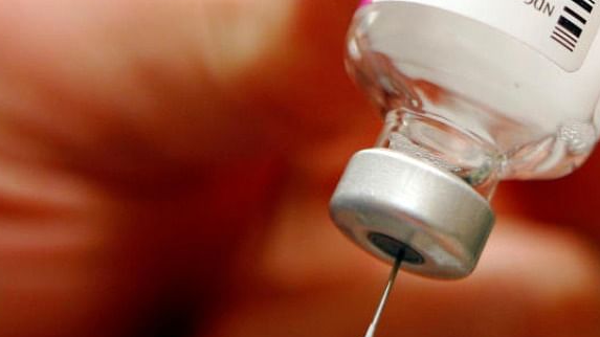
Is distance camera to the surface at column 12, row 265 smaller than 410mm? Yes.
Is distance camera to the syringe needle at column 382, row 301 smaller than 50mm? No.
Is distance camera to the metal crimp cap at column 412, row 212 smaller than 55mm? No.
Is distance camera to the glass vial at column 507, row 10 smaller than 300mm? Yes.
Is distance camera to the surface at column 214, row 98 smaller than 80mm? No.
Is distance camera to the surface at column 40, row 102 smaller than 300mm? Yes.
